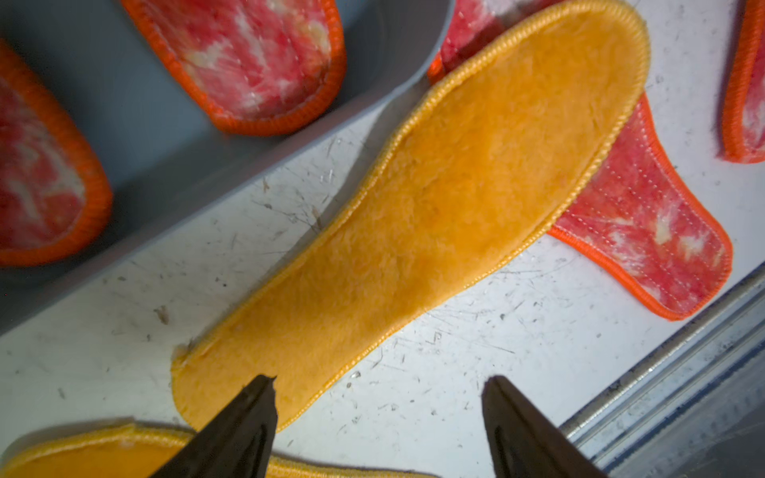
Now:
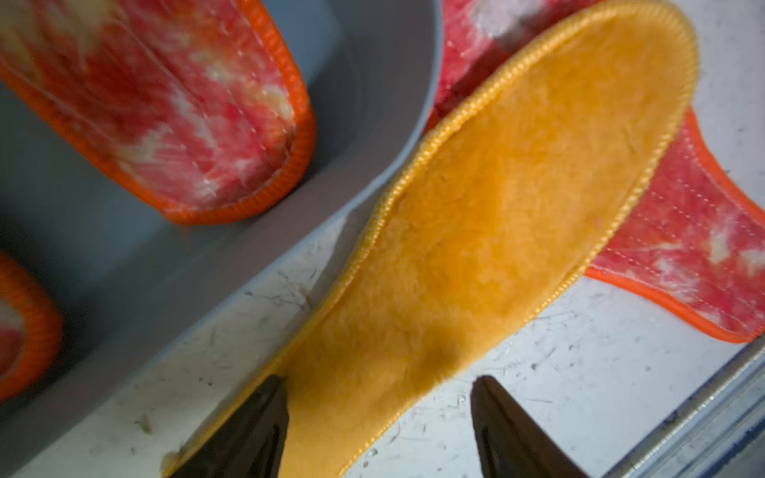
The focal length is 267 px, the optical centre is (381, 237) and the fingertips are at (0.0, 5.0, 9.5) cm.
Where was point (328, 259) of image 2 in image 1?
[340, 187]
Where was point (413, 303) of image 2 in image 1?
[407, 231]
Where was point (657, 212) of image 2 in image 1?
[615, 189]
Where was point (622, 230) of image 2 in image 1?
[585, 198]
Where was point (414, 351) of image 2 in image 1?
[403, 276]
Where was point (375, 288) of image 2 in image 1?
[378, 214]
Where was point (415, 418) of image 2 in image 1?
[396, 347]
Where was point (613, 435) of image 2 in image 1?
[564, 394]
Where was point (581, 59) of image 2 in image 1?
[560, 40]
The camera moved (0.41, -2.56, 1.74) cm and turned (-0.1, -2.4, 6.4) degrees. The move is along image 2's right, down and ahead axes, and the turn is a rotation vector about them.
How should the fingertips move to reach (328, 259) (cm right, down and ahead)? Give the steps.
In image 1: (340, 187)
Lens distortion: small, but non-square pixels can throw off triangulation
Depth by eye ≈ 9.6 cm
Right of the camera = (x − centre x) × depth ÷ focal length = (328 − 381) × 9.6 ÷ 267 = -1.9 cm
Down from the camera = (y − centre y) × depth ÷ focal length = (259 − 237) × 9.6 ÷ 267 = 0.8 cm
Offset = (right, down, depth) − fingertips = (-1.9, 0.8, 9.6) − (0.0, 5.0, 9.5) = (-1.9, -4.2, 0.1) cm
Is that point where the fingertips would close? no
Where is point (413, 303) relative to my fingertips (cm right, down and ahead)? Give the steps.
In image 1: (407, 231)
Lens distortion: small
With the camera's turn undone = (407, 231) rotated by (0.1, 2.4, -6.4) degrees = (417, 227)
Parallax in y = 227 − 303 = -76 px
Pixels from centre = 227 − 237 = -10 px
Depth = (focal length × move down − pixels from centre × move ahead) ÷ parallax = (267 × (-2.56) − (-10) × 1.74) ÷ (-76) = (-683.52 − (-17.4)) ÷ (-76) = -666.12 ÷ (-76) = 8.8 cm
Right of the camera ≈ 1.1 cm
Down from the camera ≈ 2.0 cm
Offset = (right, down, depth) − fingertips = (1.1, 2.0, 8.8) − (0.0, 5.0, 9.5) = (1.1, -3.0, -0.7) cm
Is that point where the fingertips would close? no
